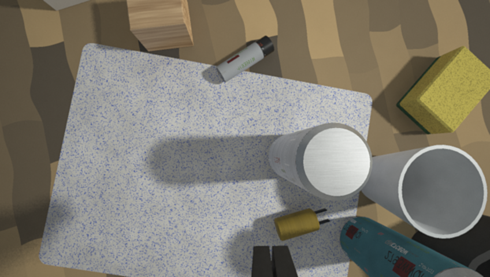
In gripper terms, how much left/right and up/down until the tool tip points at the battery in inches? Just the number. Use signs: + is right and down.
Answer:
[-0.4, -3.2]
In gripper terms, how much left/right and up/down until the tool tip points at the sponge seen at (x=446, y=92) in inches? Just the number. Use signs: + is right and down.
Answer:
[8.4, -1.8]
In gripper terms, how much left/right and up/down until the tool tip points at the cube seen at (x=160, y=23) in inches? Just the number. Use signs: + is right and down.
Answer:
[-3.7, -4.6]
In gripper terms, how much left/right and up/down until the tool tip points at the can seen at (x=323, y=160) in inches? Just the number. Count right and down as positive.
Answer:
[1.6, -0.9]
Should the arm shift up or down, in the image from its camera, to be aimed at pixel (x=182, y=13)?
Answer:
up
